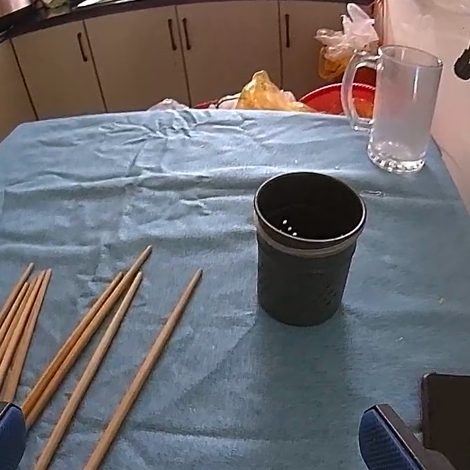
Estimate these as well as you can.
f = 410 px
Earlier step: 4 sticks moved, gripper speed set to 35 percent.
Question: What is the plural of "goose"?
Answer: Geese

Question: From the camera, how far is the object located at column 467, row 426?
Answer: 236 millimetres

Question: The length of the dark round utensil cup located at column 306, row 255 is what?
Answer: 122 millimetres

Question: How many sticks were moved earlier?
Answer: 4 sticks

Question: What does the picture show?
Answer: Wooden sticks, a dark cup and a clear glass mug sit on a table with a blue cloth, with cabinets and plastic bags behind.

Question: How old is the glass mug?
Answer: The photo can't show how old the mug is.

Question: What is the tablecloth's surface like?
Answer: It is plain blue fabric with wrinkles and creases.

